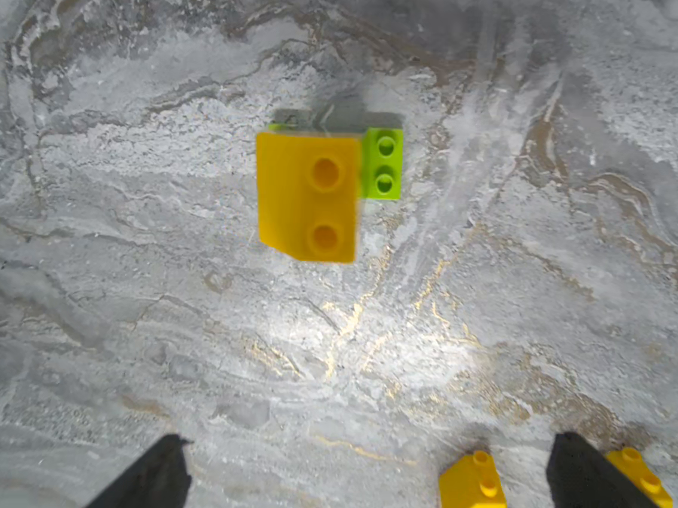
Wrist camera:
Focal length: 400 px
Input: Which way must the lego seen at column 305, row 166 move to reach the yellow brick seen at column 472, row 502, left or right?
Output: right
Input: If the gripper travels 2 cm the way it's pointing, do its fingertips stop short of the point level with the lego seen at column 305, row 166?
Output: yes
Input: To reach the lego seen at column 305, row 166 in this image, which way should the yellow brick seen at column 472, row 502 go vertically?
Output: up
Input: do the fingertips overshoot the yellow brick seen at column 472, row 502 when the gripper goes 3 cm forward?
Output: no
